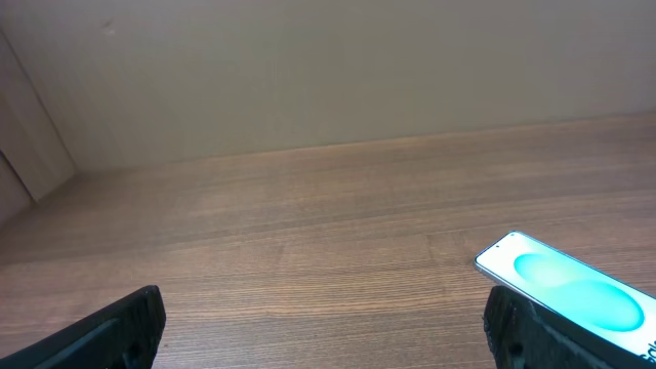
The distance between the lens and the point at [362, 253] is 0.360m.
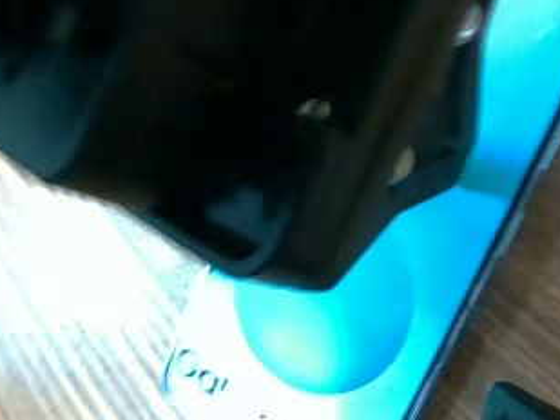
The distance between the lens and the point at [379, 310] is 0.152m.
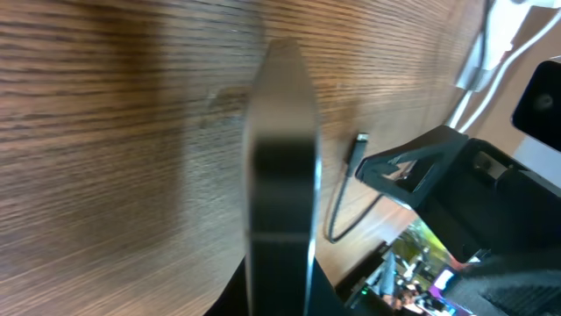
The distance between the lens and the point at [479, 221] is 0.181m.
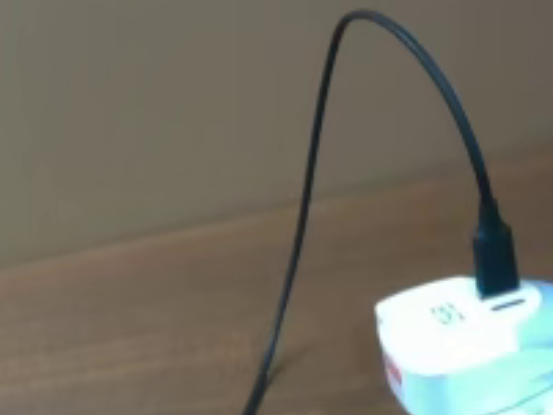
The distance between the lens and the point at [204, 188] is 0.627m.
